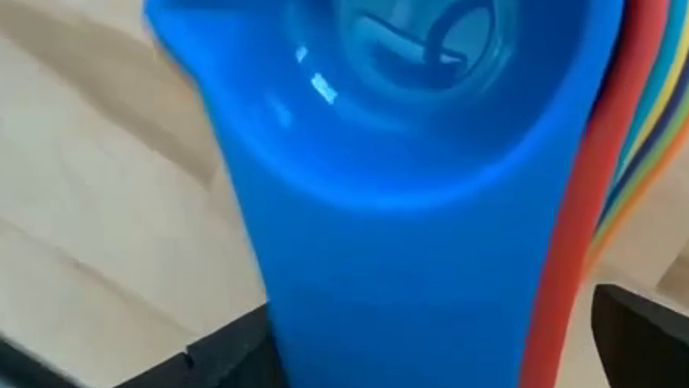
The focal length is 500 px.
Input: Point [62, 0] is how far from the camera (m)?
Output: 0.169 meters
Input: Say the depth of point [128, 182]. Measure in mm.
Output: 175 millimeters
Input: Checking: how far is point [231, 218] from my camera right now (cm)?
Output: 16.3 centimeters
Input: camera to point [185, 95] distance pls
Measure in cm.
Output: 16.0 centimeters
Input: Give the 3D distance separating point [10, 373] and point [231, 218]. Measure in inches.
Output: 5.1 inches
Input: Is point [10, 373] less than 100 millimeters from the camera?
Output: No
